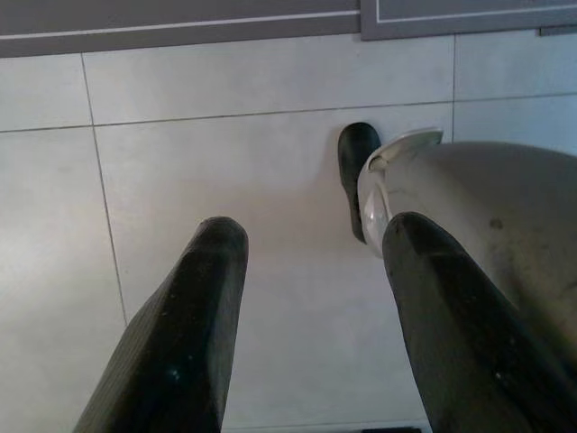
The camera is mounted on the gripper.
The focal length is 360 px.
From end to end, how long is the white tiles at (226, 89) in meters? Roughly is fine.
Looks like 0.57 meters.
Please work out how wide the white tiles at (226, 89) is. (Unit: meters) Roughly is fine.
That'd be about 0.10 meters.
